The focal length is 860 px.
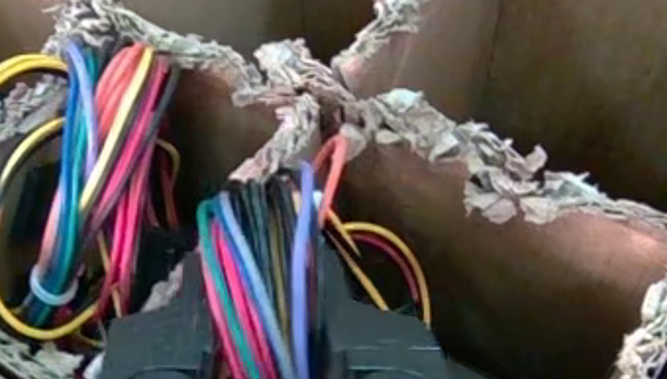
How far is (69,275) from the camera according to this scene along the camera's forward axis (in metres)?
0.184

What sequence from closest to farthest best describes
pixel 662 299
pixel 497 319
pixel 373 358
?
1. pixel 373 358
2. pixel 662 299
3. pixel 497 319

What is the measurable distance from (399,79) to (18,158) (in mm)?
96

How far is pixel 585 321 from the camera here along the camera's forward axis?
21.1 centimetres

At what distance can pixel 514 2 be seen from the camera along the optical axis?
278mm

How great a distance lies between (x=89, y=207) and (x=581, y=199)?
0.328 feet

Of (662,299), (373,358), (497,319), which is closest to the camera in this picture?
(373,358)

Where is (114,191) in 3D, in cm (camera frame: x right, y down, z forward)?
(-4.6, 0.0, 17.7)

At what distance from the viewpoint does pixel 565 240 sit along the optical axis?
7.47 inches

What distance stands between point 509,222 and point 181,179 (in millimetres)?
101

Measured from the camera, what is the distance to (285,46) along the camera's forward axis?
0.217m

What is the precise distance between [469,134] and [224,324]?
0.249 feet

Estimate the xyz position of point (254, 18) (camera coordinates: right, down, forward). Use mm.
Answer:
(-28, -59, 304)

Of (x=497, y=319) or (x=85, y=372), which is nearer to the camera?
(x=85, y=372)

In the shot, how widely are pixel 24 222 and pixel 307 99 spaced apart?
0.071m

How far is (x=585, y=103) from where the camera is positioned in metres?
0.293

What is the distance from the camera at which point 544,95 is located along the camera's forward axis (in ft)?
0.981

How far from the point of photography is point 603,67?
0.918 ft

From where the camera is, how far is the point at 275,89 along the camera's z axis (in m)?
0.210

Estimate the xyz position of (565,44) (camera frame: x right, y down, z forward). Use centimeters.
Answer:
(7.0, -4.4, 28.0)

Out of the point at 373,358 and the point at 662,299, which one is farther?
the point at 662,299
